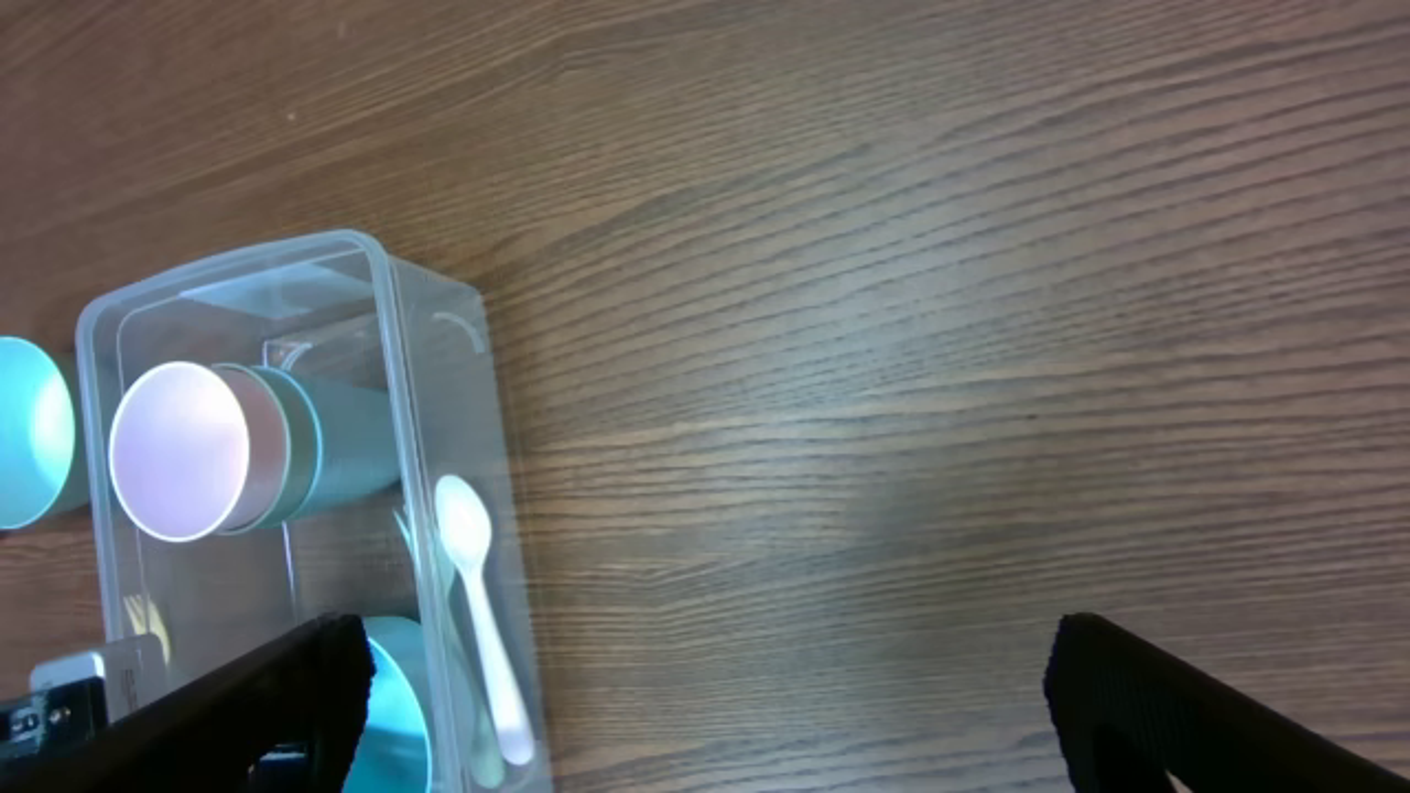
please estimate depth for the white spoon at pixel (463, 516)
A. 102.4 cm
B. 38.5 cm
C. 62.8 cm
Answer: B
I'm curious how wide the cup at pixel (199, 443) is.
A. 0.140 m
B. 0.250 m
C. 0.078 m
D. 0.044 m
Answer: C
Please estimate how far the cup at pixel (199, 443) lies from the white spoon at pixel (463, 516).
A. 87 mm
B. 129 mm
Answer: B
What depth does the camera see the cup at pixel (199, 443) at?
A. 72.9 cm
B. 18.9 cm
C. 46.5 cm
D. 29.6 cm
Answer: D
